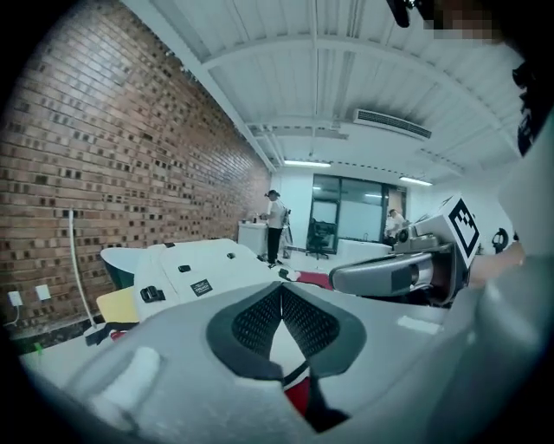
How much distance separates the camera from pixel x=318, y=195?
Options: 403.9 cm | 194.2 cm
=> 403.9 cm
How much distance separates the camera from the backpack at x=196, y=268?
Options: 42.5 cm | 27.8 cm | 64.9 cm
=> 27.8 cm
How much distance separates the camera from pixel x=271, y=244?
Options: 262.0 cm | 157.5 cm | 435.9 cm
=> 262.0 cm
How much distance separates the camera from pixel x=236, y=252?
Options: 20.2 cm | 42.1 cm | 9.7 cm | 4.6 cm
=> 42.1 cm
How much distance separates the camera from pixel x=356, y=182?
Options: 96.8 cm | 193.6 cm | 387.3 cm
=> 387.3 cm
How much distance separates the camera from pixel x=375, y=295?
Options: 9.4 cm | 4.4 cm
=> 9.4 cm
